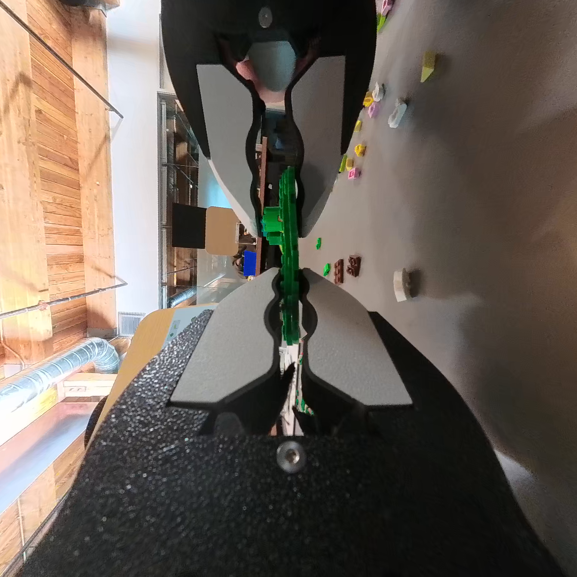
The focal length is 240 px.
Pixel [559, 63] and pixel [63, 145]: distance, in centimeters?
~464.4 centimeters.
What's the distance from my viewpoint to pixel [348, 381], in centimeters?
~6.9 centimeters.
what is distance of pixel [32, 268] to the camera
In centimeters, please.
~246.5 centimeters.
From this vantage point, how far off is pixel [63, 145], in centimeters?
~313.7 centimeters.
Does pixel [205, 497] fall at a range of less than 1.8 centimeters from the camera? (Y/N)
N.
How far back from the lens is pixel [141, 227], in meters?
~3.719 meters.
